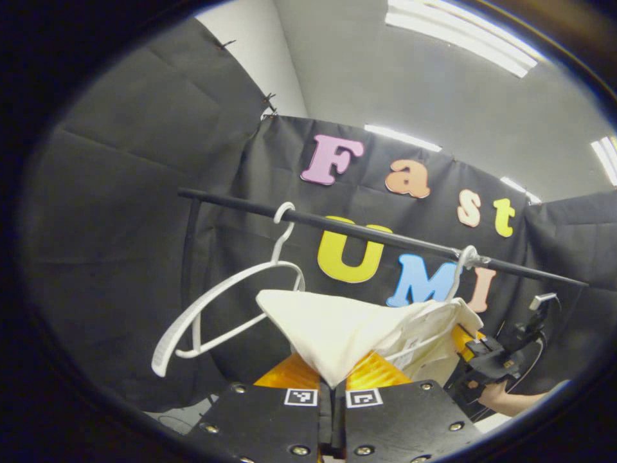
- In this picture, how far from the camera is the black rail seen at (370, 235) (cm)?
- I'd estimate 28.3 cm.
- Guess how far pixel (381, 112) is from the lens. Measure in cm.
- Estimated at 219.6 cm.
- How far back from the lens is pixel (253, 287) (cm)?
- Pixel (253, 287) sits about 92.6 cm away.
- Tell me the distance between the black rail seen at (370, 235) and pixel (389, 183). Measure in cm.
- Around 85.8 cm, point to point.
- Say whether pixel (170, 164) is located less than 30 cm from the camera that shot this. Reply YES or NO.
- NO
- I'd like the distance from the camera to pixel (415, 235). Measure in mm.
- 924 mm from the camera.
